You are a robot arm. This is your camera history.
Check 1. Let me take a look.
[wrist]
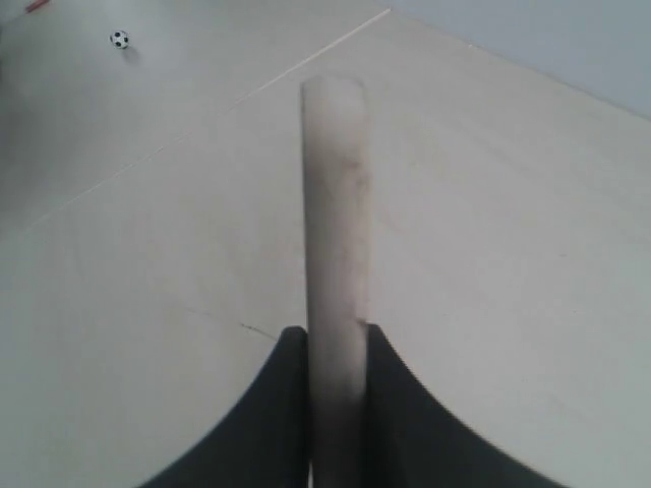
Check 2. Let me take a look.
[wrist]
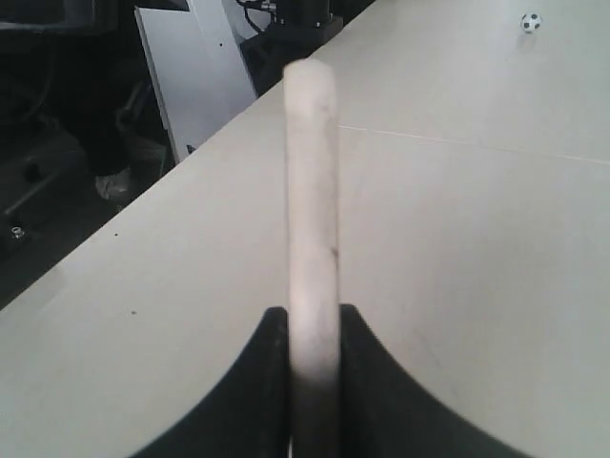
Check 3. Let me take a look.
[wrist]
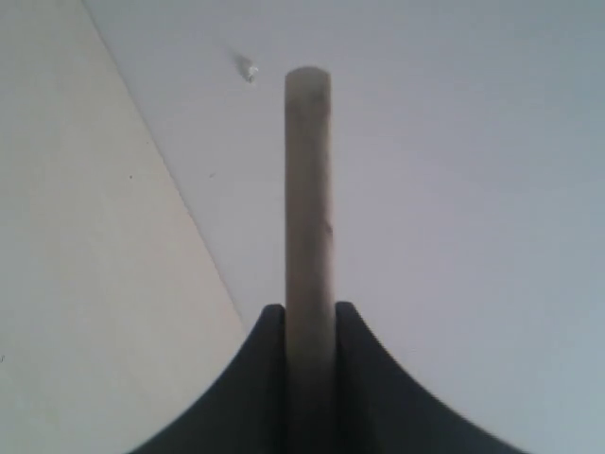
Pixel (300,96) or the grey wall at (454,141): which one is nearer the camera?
pixel (300,96)
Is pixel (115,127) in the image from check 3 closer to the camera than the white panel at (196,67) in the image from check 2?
yes
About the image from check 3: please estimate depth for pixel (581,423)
53 centimeters
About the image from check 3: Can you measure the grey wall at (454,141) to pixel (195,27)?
27 centimeters
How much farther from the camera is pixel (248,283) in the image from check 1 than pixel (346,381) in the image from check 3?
36 centimeters
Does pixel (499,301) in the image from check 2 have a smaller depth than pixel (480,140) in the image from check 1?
yes
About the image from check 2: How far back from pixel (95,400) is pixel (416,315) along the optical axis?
4 centimeters
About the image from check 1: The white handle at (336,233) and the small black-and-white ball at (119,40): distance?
109 centimeters
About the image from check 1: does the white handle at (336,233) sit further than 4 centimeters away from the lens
yes
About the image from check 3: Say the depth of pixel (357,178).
48 centimeters
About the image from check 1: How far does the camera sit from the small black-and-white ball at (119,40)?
102 centimeters
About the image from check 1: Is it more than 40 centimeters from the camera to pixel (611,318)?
no
